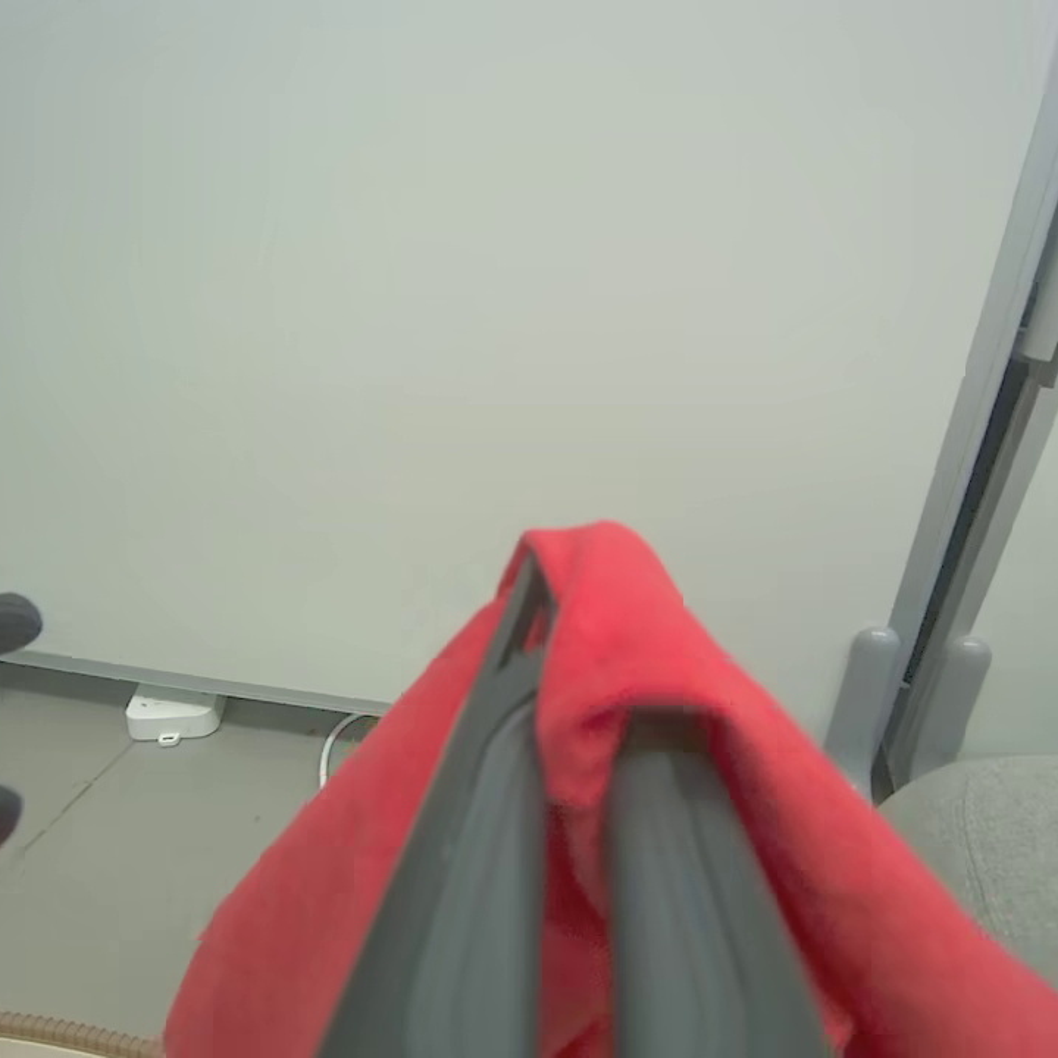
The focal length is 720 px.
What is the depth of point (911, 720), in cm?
68.1
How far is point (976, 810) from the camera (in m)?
0.341
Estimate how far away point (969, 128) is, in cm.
46.7
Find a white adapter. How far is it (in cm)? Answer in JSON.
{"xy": [174, 714], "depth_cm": 78.0}
